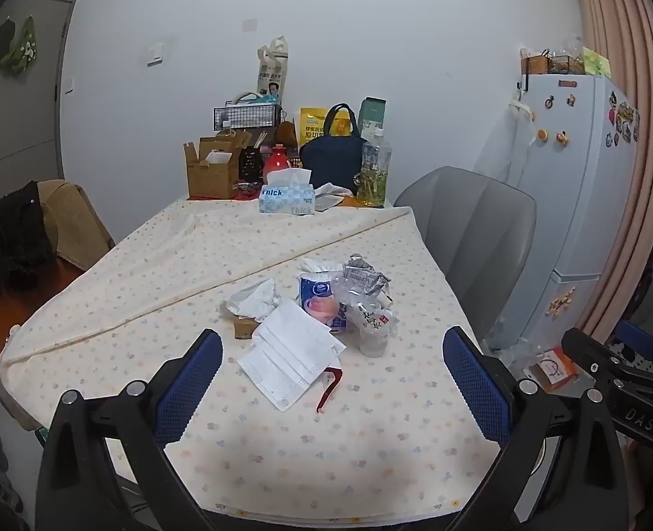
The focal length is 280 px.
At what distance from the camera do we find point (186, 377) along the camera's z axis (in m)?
0.079

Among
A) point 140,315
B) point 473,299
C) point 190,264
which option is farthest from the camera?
point 473,299

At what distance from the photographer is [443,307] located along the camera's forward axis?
0.397m

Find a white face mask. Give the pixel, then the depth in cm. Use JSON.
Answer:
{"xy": [293, 355], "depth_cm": 27.4}

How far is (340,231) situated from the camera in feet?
1.911

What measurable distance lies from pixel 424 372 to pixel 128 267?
479 millimetres

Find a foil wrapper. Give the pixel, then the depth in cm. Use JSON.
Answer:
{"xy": [361, 275], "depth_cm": 33.9}

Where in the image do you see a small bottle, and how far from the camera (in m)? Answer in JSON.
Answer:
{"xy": [371, 319], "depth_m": 0.252}

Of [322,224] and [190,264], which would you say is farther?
[322,224]

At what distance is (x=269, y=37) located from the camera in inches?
33.30

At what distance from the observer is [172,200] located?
47.09 inches

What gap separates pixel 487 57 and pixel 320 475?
1.539m

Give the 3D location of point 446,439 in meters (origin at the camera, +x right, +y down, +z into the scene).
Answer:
(0.116, 0.171, 0.211)

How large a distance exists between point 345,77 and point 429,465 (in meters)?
1.232

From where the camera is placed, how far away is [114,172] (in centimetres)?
109.9

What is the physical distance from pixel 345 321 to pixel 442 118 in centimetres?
112.9

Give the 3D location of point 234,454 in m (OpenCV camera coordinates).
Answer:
(-0.081, 0.166, 0.189)

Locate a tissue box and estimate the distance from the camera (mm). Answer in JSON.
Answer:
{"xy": [287, 197], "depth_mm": 638}

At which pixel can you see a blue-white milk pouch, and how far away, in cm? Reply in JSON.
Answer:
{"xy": [320, 303], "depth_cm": 32.6}

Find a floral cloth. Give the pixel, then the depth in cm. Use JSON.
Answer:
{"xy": [287, 458], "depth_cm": 19.4}

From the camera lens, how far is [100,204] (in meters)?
1.178

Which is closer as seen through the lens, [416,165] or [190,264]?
[190,264]

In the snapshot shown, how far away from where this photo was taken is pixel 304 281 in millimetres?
333
